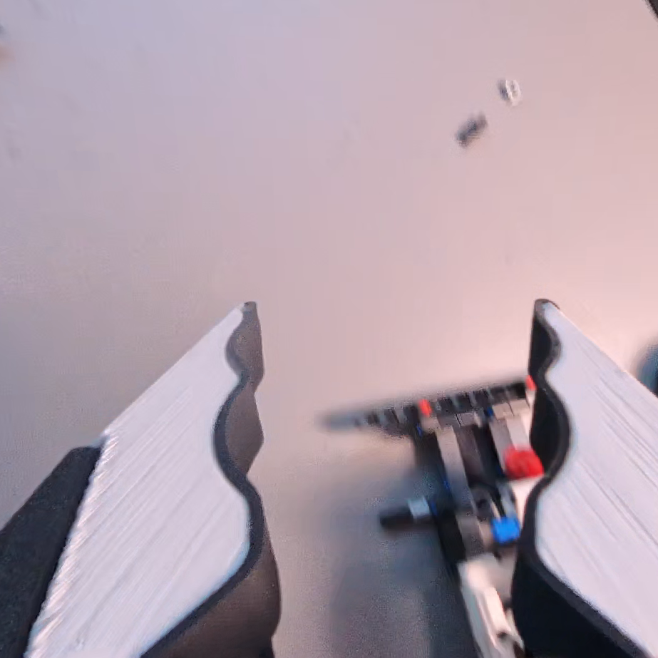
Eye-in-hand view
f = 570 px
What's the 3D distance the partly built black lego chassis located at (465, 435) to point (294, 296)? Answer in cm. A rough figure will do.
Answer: 9 cm
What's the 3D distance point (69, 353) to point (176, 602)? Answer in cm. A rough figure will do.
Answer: 18 cm
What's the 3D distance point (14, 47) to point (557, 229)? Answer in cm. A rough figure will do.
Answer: 24 cm
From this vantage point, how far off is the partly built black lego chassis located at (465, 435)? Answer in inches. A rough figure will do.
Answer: 9 in
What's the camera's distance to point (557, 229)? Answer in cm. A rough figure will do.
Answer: 27 cm
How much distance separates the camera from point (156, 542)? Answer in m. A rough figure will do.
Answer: 0.08 m
